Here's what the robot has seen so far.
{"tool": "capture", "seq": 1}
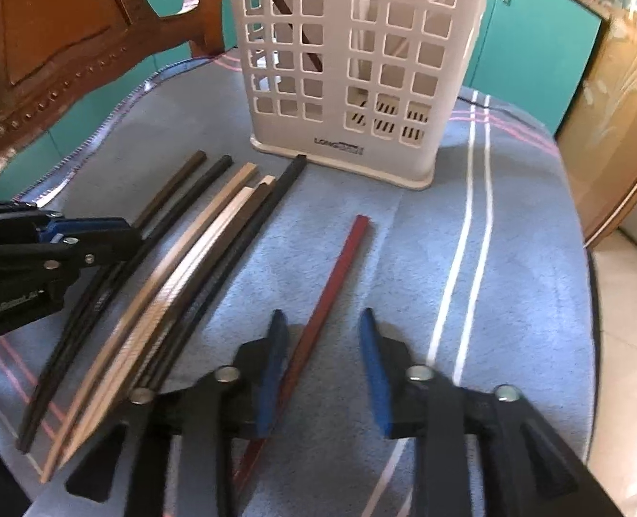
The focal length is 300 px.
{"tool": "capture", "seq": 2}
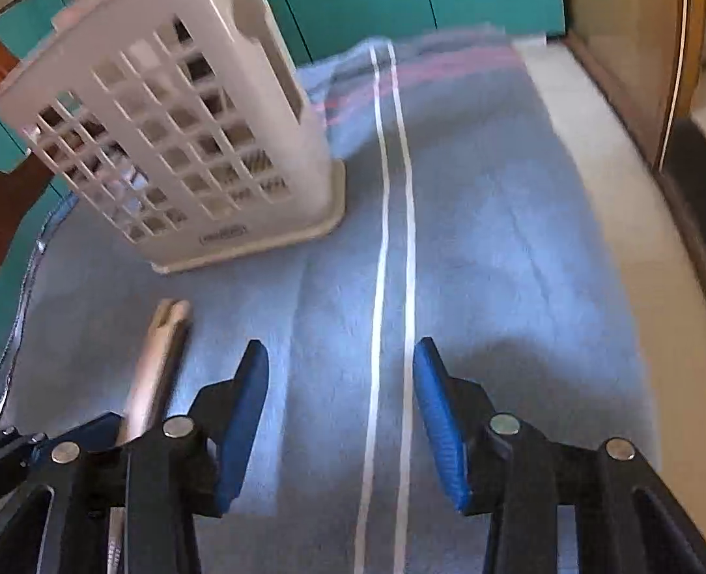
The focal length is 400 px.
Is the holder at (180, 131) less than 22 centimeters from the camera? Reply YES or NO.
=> YES
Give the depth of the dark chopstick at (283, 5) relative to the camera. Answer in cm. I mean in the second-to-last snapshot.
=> ~11.6 centimeters
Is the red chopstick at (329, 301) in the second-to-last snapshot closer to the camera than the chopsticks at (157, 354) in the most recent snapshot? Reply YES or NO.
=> YES
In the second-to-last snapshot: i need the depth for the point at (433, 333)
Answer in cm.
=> ~12.3 centimeters
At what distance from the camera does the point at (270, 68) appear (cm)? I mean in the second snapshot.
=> ~14.6 centimeters
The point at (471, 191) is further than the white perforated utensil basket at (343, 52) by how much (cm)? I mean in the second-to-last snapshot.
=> ~4.5 centimeters
